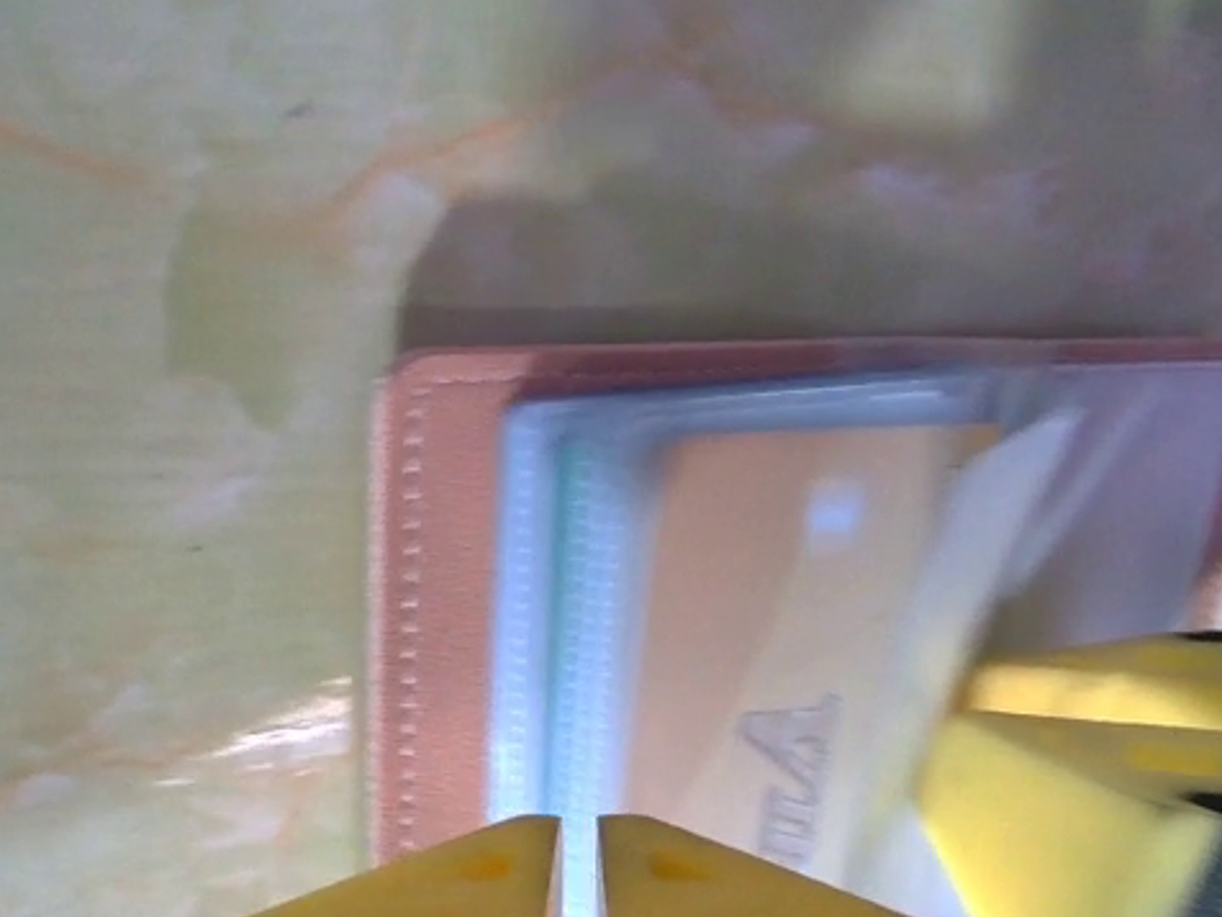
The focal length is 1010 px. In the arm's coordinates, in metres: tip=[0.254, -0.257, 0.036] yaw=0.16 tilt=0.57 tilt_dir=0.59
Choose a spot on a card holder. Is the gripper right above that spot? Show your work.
Card holder: pixel (435, 604)
Going straight down, the gripper lands at: (467, 689)
Error right in the picture ≈ -0.003 m
Error up in the picture ≈ 0.011 m
Picture right, in the arm's axes = (cos(yaw), sin(yaw)) = (cos(0.16), sin(0.16)) = (0.987, 0.159)
Picture up, in the arm's axes = (-sin(yaw), cos(yaw)) = (-0.159, 0.987)
Move = error right × picture right + error up × picture up = -0.003 × (0.987, 0.159) + 0.011 × (-0.159, 0.987) = (-0.005, 0.010) m
New position = tip + move = (0.254, -0.257) + (-0.005, 0.010) = (0.249, -0.247) m
Distance to move = √((-0.005)² + 0.010²) = 0.011 m
Lined up (within 0.02 m)? 0.011 < 0.02, so yes
